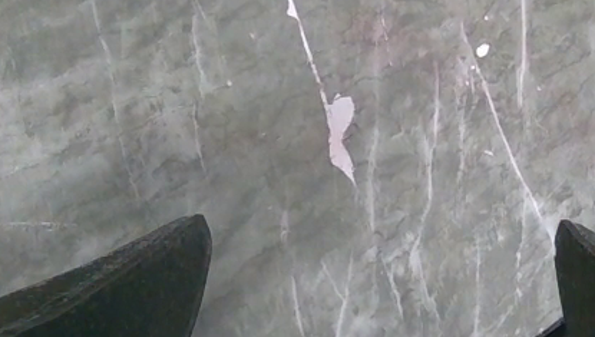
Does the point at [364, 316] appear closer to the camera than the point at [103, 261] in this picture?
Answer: No
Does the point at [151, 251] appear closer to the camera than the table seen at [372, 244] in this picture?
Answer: Yes
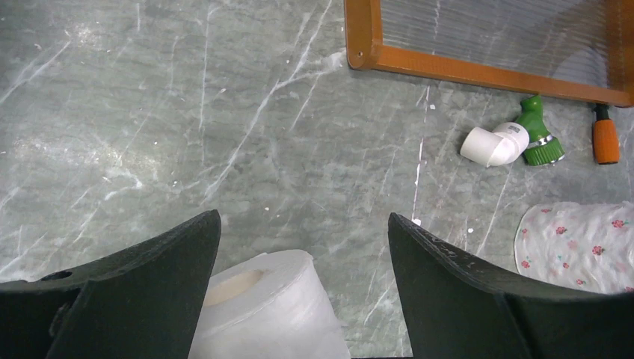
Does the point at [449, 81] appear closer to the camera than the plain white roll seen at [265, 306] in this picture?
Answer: No
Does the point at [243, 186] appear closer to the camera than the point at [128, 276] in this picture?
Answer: No
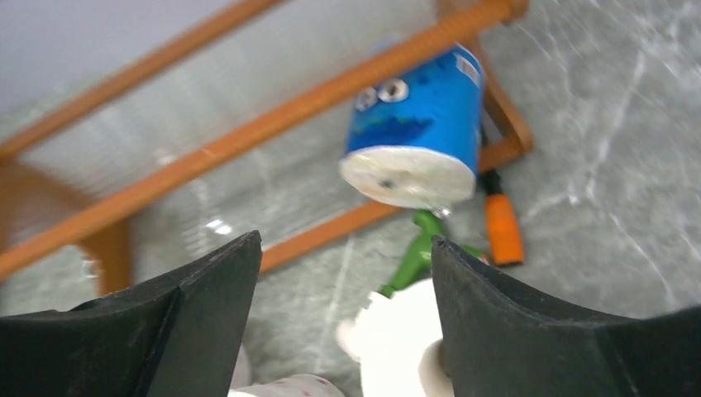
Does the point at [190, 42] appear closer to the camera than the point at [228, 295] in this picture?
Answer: No
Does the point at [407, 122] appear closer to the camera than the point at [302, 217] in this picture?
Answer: Yes
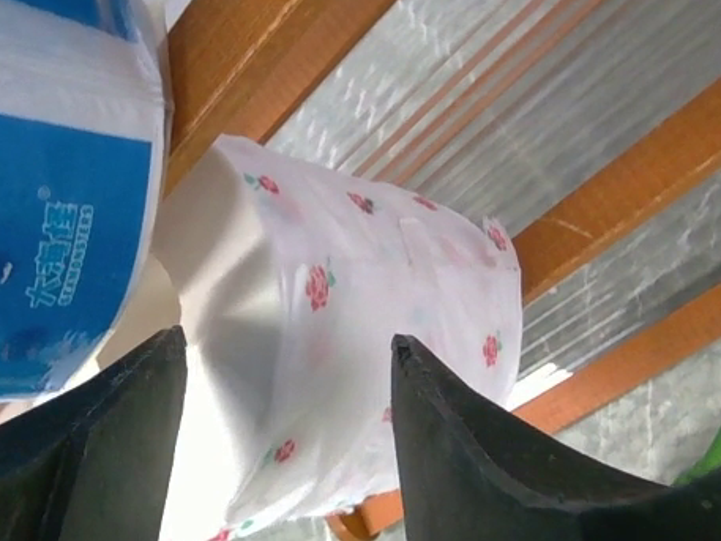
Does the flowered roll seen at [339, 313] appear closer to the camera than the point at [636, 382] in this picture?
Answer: Yes
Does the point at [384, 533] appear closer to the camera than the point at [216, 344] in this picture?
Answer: No
